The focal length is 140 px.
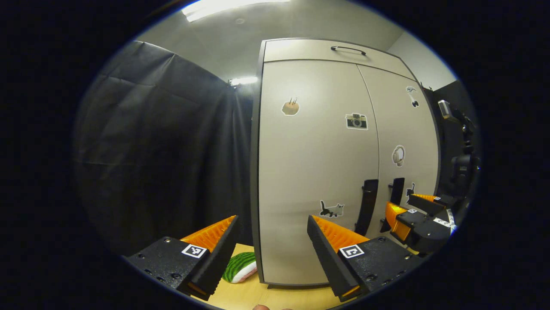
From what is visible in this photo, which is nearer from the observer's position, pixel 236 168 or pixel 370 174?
pixel 370 174

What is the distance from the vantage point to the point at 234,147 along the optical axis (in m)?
0.932

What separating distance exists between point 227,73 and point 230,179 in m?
0.998

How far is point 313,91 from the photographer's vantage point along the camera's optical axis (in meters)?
0.254

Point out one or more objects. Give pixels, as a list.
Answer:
- pale wooden table (275,296)

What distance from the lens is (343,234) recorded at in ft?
0.297

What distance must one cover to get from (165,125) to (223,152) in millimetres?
461

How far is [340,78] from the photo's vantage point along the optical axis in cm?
24.2

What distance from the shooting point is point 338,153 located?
24.4 centimetres

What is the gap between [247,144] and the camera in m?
0.923

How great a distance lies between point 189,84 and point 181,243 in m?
0.772

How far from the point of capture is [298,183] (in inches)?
10.13

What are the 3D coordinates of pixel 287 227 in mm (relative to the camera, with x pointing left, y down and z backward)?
(-28, 172, -259)

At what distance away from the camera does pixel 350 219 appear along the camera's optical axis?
0.767 ft

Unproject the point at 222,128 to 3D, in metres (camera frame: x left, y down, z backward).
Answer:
(0.348, -0.217, -0.861)

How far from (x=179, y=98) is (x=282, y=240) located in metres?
0.745

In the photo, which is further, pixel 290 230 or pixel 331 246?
pixel 290 230

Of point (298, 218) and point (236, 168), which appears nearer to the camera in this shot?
point (298, 218)
